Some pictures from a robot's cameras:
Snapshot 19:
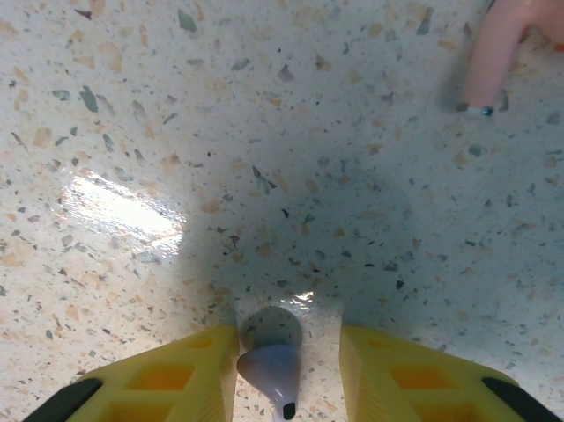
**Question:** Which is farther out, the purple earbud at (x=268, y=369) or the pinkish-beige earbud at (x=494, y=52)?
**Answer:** the purple earbud

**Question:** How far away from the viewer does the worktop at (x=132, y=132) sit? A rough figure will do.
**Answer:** 7 centimeters

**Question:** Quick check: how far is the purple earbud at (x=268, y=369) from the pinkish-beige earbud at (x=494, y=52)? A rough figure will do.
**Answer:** 8 centimeters

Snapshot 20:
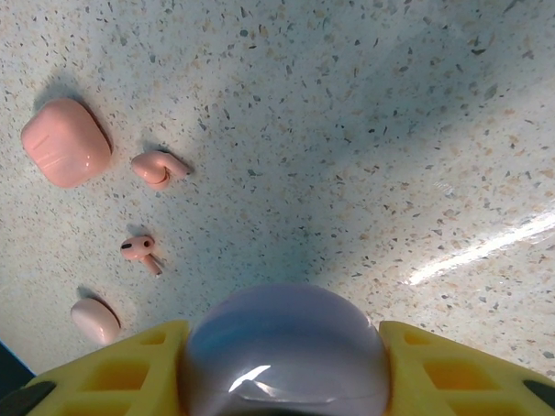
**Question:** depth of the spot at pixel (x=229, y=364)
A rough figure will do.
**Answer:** 7 centimeters

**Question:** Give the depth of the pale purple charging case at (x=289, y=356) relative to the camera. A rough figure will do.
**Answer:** 7 centimeters

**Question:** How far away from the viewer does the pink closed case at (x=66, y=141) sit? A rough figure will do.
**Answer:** 19 centimeters

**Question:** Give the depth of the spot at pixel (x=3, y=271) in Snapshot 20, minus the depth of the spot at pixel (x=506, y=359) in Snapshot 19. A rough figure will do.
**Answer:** 34 centimeters

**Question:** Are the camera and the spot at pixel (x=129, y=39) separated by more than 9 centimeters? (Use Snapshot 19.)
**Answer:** no

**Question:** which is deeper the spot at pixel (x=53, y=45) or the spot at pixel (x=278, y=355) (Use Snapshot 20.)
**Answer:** the spot at pixel (x=53, y=45)

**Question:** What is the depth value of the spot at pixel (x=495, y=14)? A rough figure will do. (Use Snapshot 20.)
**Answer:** 10 centimeters

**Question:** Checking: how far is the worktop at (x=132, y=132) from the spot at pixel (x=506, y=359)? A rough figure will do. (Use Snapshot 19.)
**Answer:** 11 centimeters

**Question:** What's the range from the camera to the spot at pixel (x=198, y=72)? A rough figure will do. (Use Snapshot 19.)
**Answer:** 7 centimeters

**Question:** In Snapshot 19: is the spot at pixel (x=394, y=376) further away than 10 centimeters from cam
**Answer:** no

